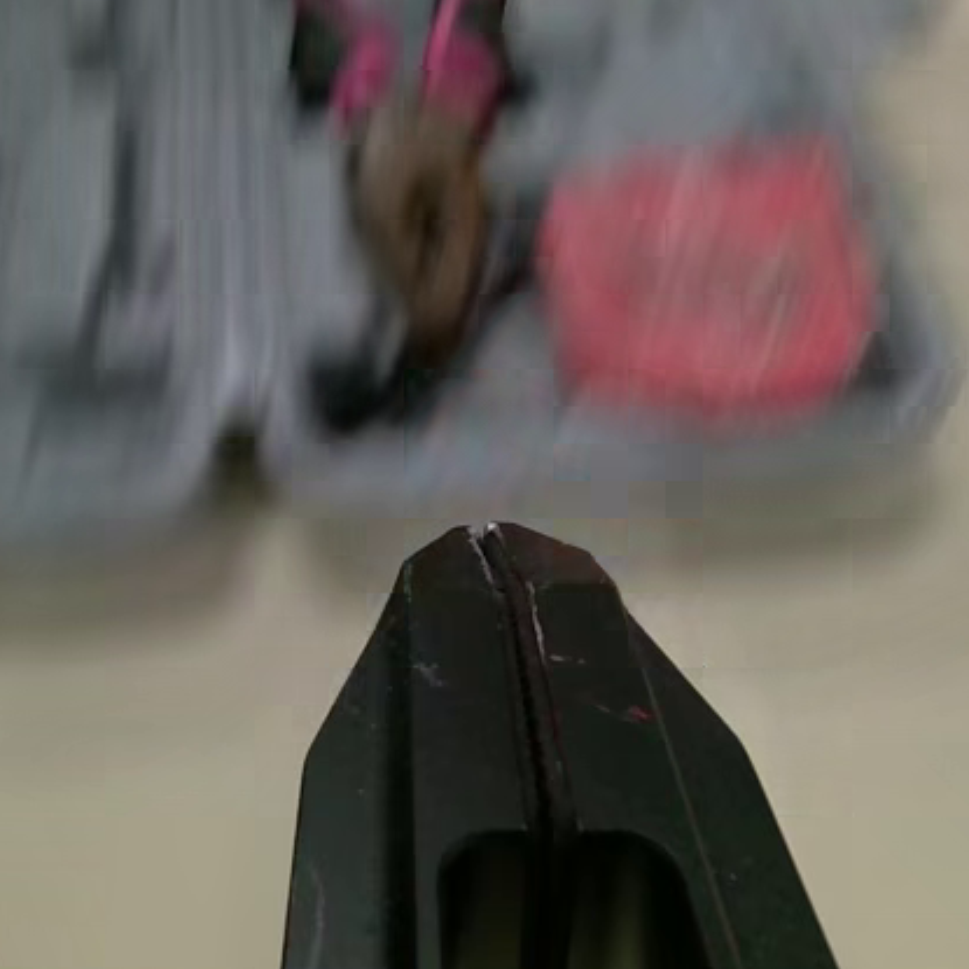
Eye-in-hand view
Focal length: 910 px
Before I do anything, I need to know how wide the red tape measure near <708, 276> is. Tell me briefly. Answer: About 6.2 cm across.
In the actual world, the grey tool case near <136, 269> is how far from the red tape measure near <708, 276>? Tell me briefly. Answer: The distance is about 10.7 cm.
